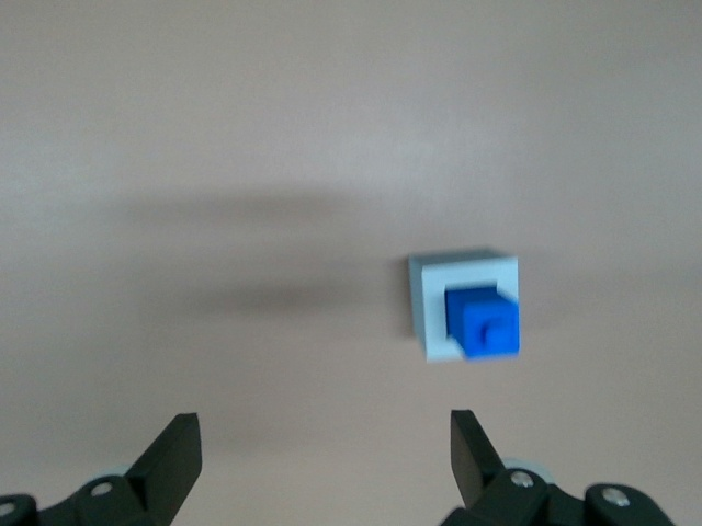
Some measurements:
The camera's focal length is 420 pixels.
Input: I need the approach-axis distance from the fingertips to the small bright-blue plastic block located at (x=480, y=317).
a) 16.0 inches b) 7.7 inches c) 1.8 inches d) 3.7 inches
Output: b
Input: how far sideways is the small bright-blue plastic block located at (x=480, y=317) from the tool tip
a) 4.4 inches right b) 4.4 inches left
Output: a
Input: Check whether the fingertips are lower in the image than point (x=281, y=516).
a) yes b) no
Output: b
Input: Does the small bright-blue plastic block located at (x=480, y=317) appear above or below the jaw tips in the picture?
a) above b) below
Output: a
